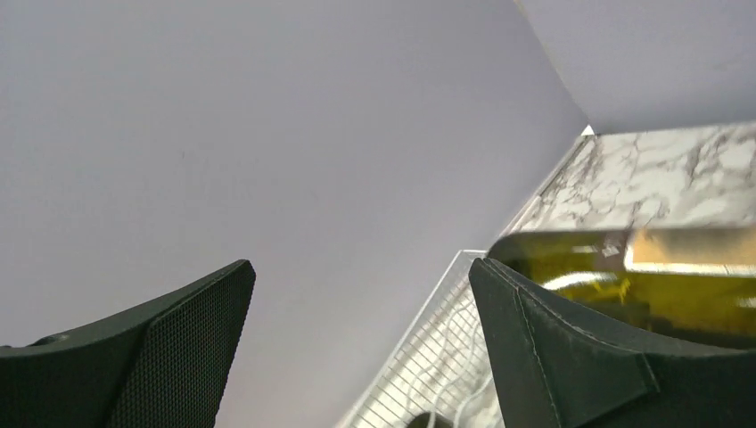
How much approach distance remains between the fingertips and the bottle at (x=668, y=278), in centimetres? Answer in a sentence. Ignoring sideways offset, the bottle at (x=668, y=278) is ahead of the fingertips along the tool axis by 1.5 cm.
